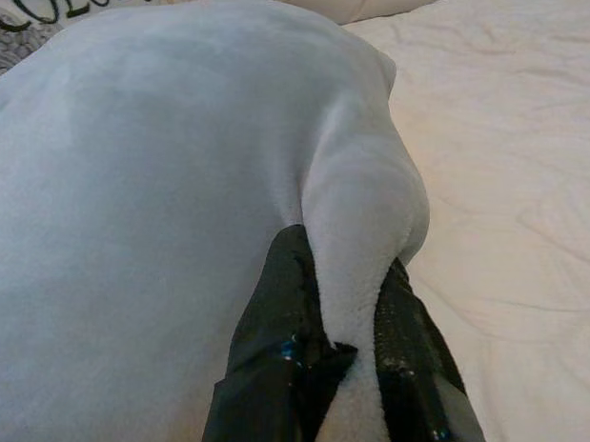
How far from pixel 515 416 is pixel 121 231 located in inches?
9.50

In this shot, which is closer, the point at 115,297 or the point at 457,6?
the point at 115,297

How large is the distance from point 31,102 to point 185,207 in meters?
0.074

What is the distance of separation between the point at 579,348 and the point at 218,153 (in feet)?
0.877

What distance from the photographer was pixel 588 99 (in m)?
0.458

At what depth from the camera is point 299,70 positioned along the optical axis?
13.6 centimetres

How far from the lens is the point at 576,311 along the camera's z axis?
0.871 feet

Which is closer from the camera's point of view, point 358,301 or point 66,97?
point 358,301

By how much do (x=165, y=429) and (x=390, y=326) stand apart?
0.149 ft

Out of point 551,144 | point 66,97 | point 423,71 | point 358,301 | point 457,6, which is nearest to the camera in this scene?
point 358,301

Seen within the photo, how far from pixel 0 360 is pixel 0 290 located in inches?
0.61

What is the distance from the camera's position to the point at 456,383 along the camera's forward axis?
2.32 inches

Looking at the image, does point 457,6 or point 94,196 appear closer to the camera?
point 94,196

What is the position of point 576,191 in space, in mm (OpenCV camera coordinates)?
(258, -27, 350)

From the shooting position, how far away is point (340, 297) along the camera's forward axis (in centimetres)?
6.4

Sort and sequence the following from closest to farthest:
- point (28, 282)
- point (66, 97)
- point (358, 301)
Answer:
point (358, 301) → point (28, 282) → point (66, 97)

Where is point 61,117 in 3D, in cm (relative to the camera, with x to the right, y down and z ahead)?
(-6.9, -3.1, 11.3)

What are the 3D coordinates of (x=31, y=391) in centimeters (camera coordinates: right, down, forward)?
(-5.0, 3.2, 7.3)

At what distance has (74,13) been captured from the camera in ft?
1.388

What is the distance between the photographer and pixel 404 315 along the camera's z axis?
6.3cm

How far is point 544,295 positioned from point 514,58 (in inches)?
18.28

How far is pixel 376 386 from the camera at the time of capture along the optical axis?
0.191 ft

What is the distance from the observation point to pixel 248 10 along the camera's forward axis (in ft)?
0.533
